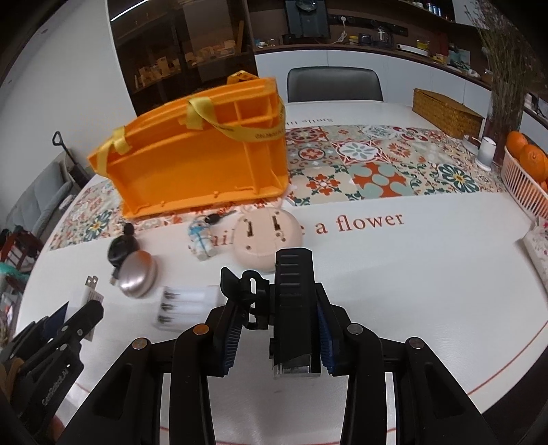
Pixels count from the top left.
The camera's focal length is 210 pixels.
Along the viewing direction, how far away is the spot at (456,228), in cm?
The spot at (456,228) sits about 21.0 centimetres away.

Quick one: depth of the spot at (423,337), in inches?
5.6 inches or so.

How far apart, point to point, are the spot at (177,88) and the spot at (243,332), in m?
approx 1.551 metres

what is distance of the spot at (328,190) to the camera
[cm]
28.7 centimetres from the camera.

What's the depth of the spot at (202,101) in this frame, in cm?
The spot at (202,101) sits about 17.2 centimetres away.

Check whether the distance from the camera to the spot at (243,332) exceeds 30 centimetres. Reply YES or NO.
NO

